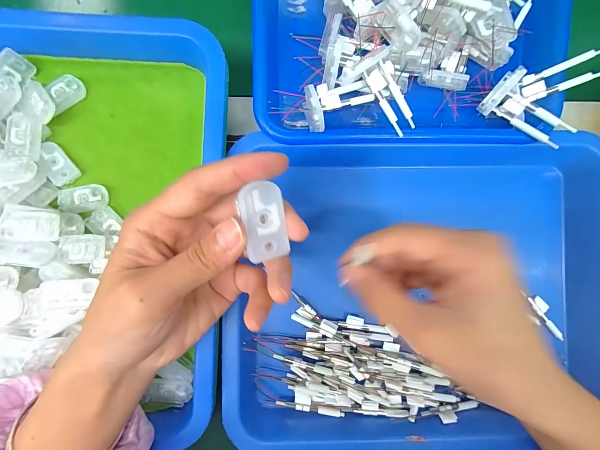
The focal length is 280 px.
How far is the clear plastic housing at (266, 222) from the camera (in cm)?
13.7
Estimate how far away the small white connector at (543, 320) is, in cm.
25.6
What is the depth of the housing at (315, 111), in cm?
21.4
